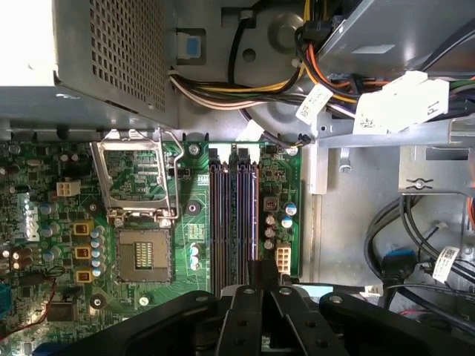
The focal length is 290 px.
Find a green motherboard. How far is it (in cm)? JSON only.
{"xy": [44, 223], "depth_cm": 22.0}
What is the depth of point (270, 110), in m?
0.223
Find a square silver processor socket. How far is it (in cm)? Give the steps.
Location: (145, 256)
Edge pixels: (117, 255), (170, 255)
Apparent size = 170 - 117 = 53 px
True size: about 4.0 cm
Depth = focal length * true size / apparent size = 290 * 4.0 / 53 = 21.9 cm
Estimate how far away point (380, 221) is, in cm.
22.9
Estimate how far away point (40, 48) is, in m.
0.071
